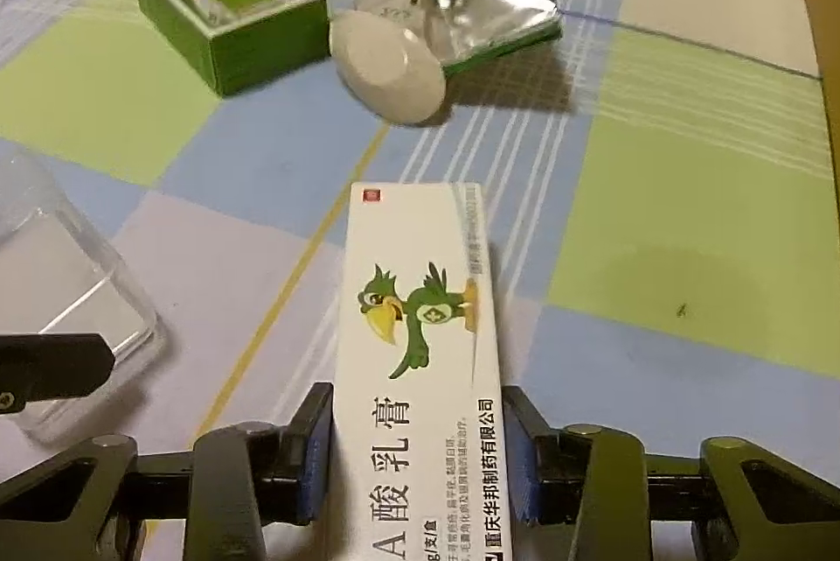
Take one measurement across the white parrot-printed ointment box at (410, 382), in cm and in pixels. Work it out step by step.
True size: about 3.5 cm
Edge pixels: (334, 382), (500, 382)
Size in the image = 500 - 334 = 166 px
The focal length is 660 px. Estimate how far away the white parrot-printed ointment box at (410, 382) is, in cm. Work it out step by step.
Distance from the camera = focal length * true size / size in the image = 660 * 3.5 / 166 = 13.9 cm
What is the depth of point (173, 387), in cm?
17.9
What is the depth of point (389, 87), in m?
0.25
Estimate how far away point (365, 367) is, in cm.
13.7
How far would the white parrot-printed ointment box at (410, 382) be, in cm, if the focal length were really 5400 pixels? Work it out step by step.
Distance from the camera = focal length * true size / size in the image = 5400 * 3.5 / 166 = 113.9 cm
